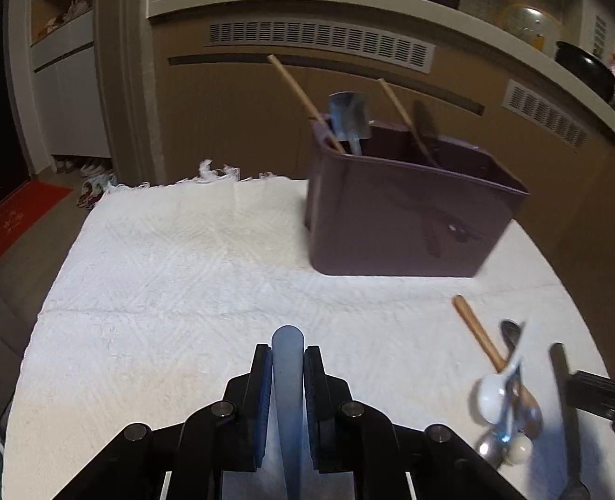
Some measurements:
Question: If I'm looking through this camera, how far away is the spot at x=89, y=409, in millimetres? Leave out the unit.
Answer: 121

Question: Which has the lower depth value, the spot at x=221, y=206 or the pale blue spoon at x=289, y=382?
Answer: pale blue spoon at x=289, y=382

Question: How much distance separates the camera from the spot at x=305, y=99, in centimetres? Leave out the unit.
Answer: 20.3

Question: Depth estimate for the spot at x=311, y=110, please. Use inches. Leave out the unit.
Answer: 8.2

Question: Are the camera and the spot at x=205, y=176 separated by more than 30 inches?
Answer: No.

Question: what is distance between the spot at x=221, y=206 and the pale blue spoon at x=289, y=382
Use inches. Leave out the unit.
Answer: 8.5

